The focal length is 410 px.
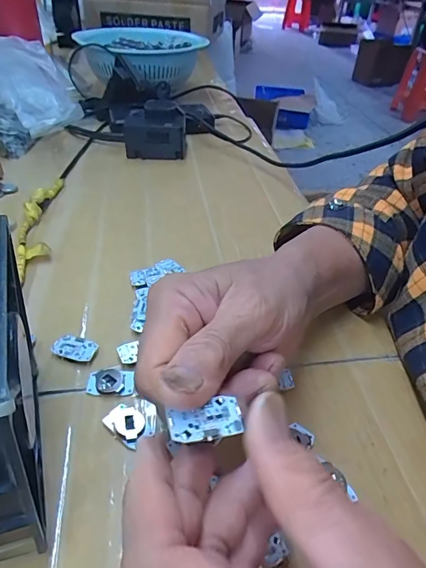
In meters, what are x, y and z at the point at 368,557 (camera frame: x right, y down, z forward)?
(0.043, 0.076, 0.113)

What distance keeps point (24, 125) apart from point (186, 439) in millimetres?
504

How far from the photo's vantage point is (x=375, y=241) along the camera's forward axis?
0.30 m

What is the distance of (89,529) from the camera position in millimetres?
202

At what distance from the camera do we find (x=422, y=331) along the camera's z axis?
0.28 m

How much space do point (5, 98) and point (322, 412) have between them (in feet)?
1.77

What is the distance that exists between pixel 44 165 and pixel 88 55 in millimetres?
248

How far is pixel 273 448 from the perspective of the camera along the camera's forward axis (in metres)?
0.14

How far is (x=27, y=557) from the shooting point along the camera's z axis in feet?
0.63

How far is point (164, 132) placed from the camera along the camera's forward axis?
52.1 centimetres

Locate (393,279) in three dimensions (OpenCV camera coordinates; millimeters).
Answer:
(137, -3, 310)

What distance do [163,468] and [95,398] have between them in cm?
13.5

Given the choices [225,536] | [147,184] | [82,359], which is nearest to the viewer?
[225,536]

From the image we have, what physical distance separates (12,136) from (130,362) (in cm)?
39.3

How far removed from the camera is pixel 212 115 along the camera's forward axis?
64.0 cm

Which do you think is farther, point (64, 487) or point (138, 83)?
point (138, 83)

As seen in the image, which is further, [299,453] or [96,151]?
[96,151]

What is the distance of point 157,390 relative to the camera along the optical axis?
173 mm

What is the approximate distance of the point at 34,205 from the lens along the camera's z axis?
402 mm

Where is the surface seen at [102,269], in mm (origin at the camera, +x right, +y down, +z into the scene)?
(-100, -13, 369)

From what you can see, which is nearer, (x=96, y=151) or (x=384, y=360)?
(x=384, y=360)

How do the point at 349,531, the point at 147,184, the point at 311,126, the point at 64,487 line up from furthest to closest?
the point at 311,126 → the point at 147,184 → the point at 64,487 → the point at 349,531

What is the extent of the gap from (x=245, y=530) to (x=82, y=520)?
0.307 feet
